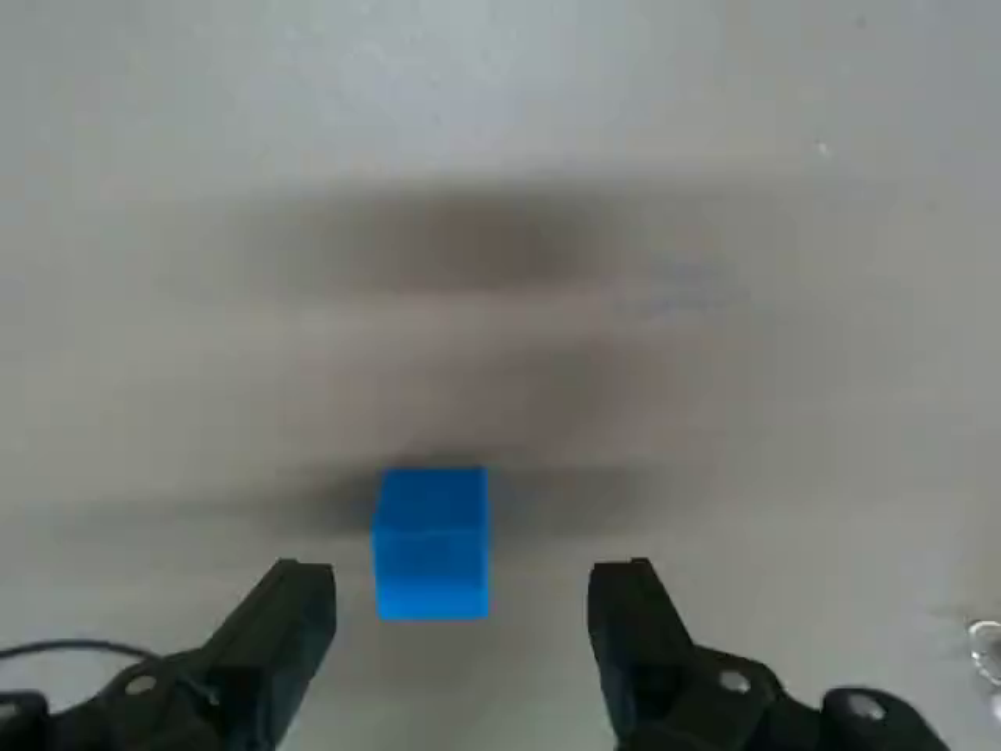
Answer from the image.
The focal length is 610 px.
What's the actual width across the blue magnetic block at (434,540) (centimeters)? That'd be about 3.5 centimeters.
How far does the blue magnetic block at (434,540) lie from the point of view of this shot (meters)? Roughly 0.178 meters from the viewpoint.
